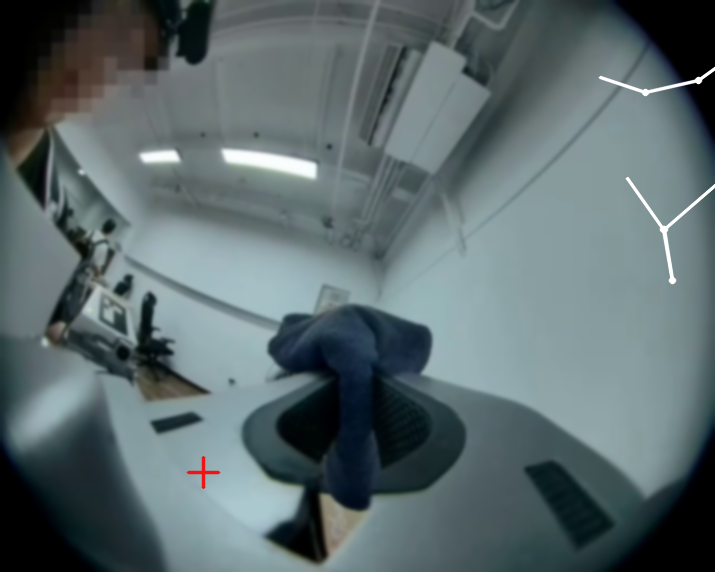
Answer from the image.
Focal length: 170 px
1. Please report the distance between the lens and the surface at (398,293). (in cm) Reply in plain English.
Along the camera's viewing axis, the surface at (398,293) is 200 cm out.
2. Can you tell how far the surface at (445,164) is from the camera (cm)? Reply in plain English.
The photo places the surface at (445,164) at a depth of 149 cm.
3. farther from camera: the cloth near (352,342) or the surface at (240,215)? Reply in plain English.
Of the cloth near (352,342) and the surface at (240,215), the more distant from the viewpoint is the surface at (240,215).
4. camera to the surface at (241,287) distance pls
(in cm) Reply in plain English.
Looking through the camera, the surface at (241,287) is about 238 cm away.
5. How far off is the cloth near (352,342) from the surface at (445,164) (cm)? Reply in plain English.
Measured point to point, the surface at (445,164) and the cloth near (352,342) are 217 cm apart.
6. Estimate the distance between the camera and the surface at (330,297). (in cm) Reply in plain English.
From where the picture was taken, the surface at (330,297) is about 264 cm away.
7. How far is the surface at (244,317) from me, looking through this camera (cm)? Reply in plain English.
The range from the camera to the surface at (244,317) is 230 cm.
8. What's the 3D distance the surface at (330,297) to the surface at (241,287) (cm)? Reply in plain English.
The surface at (330,297) and the surface at (241,287) are 143 cm apart.
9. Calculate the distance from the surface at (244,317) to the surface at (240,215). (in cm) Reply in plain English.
distance from the surface at (244,317) to the surface at (240,215) is roughly 196 cm
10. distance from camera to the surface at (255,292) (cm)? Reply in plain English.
The surface at (255,292) has a depth from the camera of 241 cm.
